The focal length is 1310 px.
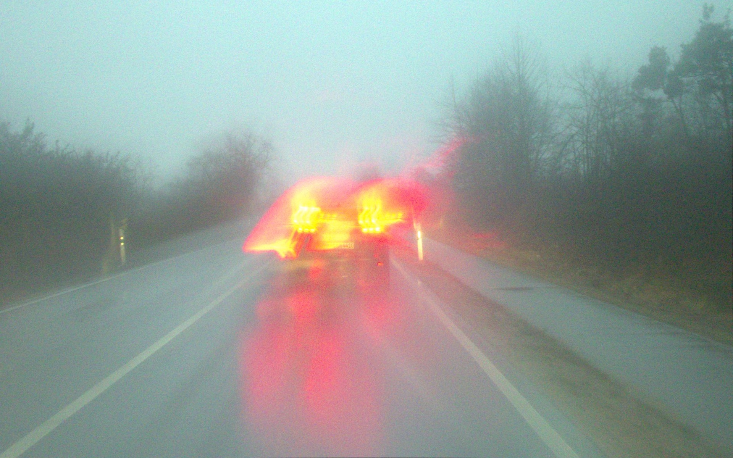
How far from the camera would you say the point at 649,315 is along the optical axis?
2108 cm

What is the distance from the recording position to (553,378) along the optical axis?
39.9 ft

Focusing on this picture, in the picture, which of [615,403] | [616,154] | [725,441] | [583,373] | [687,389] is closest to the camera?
[725,441]

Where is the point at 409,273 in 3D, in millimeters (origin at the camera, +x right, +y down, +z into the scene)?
(753, 801, 21479)

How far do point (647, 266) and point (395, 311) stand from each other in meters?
7.62

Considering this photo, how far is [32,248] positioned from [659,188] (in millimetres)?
28994

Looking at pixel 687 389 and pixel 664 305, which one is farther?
pixel 664 305

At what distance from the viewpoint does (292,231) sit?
2141cm

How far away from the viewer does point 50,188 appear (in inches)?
1955

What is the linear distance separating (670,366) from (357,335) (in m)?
8.14

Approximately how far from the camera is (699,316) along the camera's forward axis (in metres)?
20.9

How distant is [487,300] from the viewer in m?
23.3

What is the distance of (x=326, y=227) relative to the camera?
2149cm

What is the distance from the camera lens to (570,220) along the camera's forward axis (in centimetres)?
4080

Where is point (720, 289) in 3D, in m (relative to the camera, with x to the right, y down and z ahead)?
(6.04, 1.11, 22.21)

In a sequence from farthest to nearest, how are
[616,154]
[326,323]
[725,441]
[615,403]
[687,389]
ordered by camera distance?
[616,154] > [326,323] > [687,389] > [615,403] > [725,441]

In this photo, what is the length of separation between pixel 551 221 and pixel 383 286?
2567cm

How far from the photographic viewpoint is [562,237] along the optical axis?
40226 millimetres

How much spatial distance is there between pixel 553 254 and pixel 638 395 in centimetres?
2747

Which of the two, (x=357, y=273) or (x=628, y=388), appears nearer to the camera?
(x=628, y=388)

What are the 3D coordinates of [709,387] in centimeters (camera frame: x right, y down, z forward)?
(325, 153, 1231)

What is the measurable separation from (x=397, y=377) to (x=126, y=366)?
33.8 feet

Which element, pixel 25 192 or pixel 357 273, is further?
pixel 25 192
